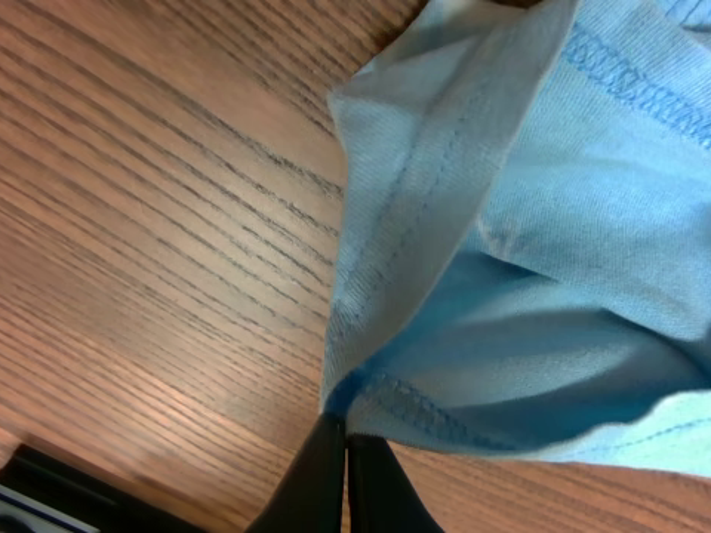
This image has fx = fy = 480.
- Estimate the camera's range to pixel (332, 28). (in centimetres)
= 11.8
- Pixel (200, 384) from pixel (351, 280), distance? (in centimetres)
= 8.7
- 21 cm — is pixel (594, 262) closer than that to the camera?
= yes
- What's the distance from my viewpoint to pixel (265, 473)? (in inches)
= 8.4
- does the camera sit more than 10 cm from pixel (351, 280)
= yes
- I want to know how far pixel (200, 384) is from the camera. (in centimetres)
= 18.8
